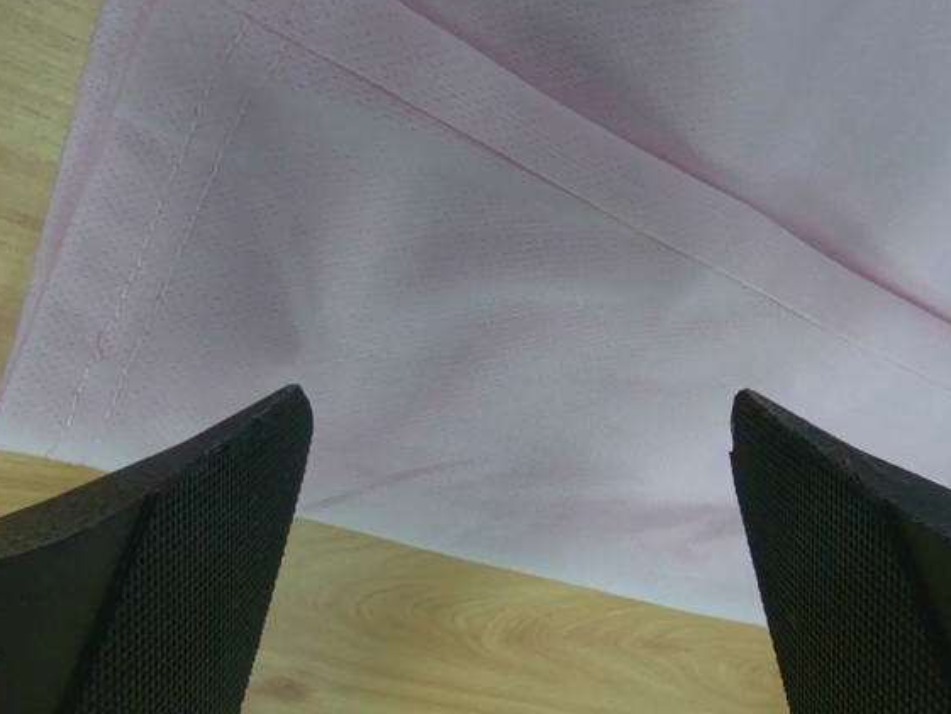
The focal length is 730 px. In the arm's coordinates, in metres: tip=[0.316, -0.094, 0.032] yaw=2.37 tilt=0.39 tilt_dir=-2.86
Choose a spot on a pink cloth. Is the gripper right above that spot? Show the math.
Pink cloth: pixel (539, 167)
Spot straight below the gripper: (495, 330)
Offset right in the image ≈ 0.010 m
Offset up in the image ≈ 0.040 m
Image right, in the arm's axes = (cos(yaw), sin(yaw)) = (cos(2.37), sin(2.37)) = (-0.717, 0.697)
Image up, in the arm's axes = (-sin(yaw), cos(yaw)) = (-0.697, -0.717)
Move = offset right * image right + offset up * image up = 0.010 * (-0.717, 0.697) + 0.040 * (-0.697, -0.717) = (-0.035, -0.022) m
New position = tip + move = (0.316, -0.094) + (-0.035, -0.022) = (0.281, -0.116) m
Length of the move = sqrt((-0.035)^2 + (-0.022)^2) = 0.041 m
Lined up (within 0.02 m)? 0.041 >= 0.02, so no
